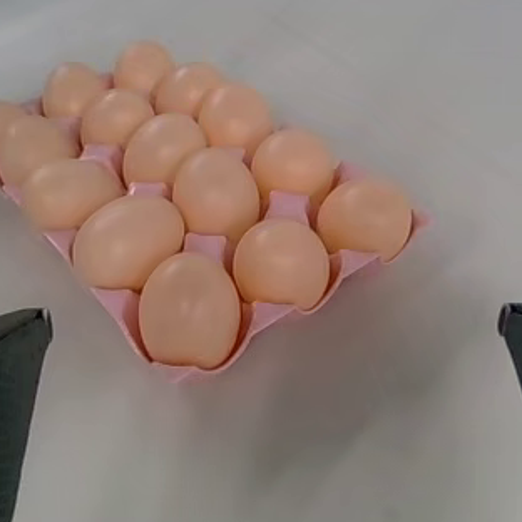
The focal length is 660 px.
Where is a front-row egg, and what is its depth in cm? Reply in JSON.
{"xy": [280, 258], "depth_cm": 26.3}
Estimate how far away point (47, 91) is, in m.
0.38
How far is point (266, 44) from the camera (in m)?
0.50
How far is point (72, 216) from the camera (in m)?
0.29
